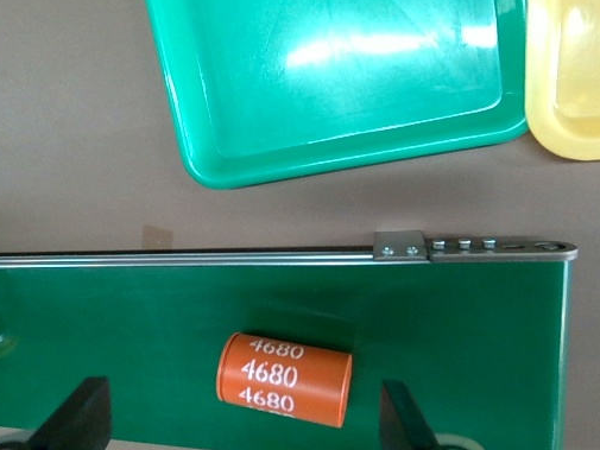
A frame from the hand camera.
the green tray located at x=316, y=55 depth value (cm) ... 33.1
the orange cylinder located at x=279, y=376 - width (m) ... 0.044
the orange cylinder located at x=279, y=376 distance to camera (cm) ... 28.9
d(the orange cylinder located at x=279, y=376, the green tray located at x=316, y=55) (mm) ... 224
